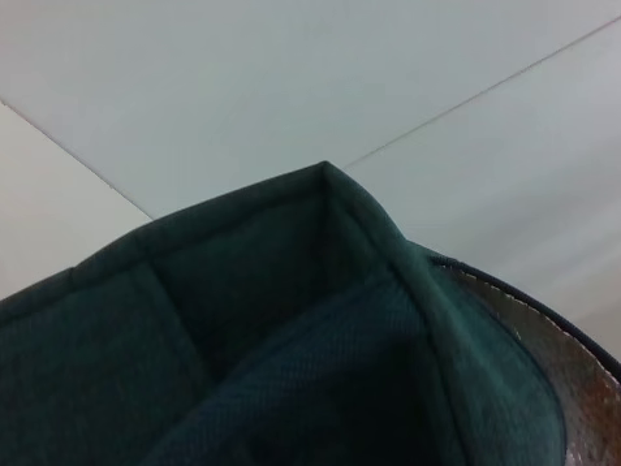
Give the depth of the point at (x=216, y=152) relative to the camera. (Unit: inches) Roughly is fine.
24

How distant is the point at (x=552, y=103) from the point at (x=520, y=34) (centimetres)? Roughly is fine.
14

